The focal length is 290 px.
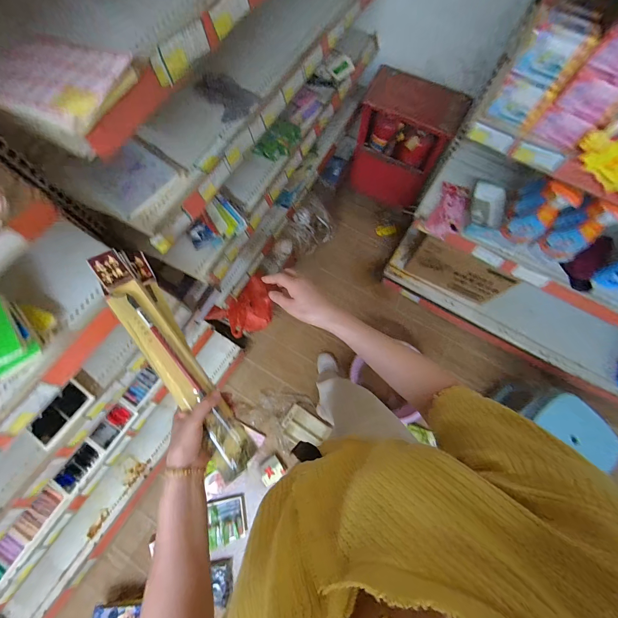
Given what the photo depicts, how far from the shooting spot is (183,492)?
1.224ft

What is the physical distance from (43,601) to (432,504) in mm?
1564

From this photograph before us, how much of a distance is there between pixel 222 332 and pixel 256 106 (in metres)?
0.918

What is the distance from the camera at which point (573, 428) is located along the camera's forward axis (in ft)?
3.319

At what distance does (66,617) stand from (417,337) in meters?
1.833

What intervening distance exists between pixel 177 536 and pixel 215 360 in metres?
0.986

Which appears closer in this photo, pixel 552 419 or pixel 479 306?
pixel 552 419

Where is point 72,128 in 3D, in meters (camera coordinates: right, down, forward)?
(-0.280, -0.214, 0.346)

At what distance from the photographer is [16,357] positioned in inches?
17.94

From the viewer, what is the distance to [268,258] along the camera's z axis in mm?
1357

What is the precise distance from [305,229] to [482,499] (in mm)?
1294

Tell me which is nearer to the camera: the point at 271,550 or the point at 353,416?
the point at 271,550

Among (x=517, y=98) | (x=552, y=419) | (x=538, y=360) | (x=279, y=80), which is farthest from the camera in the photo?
(x=538, y=360)

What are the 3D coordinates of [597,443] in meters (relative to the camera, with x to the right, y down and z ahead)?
(0.960, 0.447, 0.972)

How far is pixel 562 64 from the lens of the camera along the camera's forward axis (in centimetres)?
56.1

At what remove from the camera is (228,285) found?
106.9 centimetres

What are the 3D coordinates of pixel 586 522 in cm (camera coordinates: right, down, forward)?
(17.2, 13.2, 18.1)

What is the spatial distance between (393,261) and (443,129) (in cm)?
57.1

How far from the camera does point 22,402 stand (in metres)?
0.508

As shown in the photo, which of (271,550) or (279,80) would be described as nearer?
(271,550)

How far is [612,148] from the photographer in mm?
593

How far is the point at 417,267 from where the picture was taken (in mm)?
1360

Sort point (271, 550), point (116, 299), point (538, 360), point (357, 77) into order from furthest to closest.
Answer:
point (538, 360)
point (357, 77)
point (116, 299)
point (271, 550)
